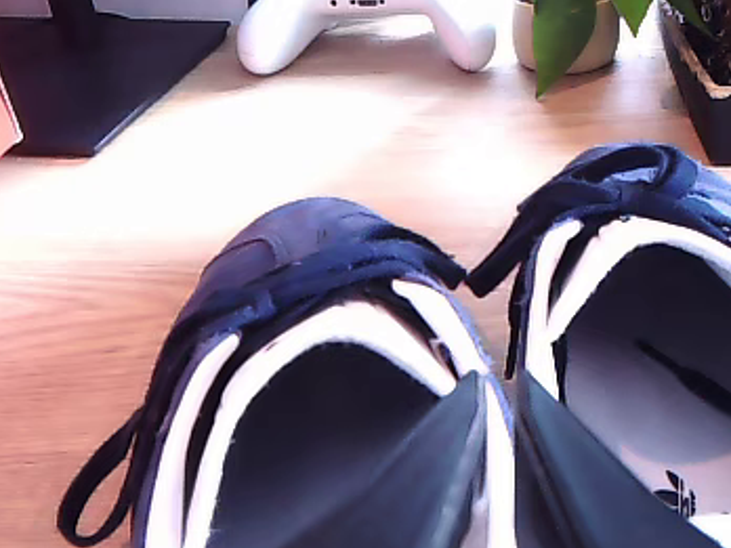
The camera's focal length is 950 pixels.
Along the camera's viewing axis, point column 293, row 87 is 0.560 metres out.
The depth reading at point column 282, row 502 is 0.225 metres.
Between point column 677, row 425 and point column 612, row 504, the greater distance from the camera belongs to point column 677, row 425.
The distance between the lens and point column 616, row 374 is 0.290 metres.
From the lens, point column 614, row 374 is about 0.290 metres away.
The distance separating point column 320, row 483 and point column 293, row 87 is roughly 0.368 metres.
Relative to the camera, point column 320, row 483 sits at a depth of 0.228 metres.
